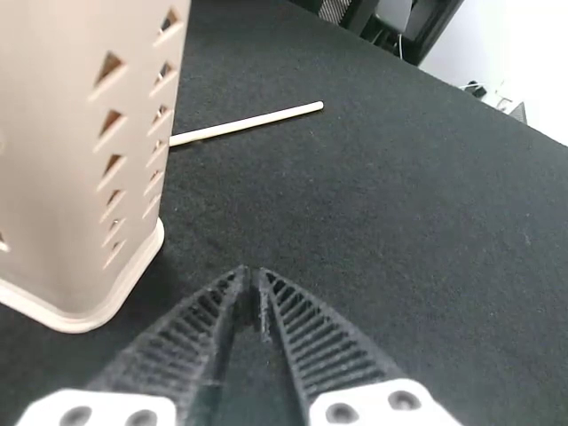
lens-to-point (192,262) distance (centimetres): 20.3
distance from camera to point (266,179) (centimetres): 24.9
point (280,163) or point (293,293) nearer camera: point (293,293)
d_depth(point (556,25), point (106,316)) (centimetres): 84.3
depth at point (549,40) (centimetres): 102.6
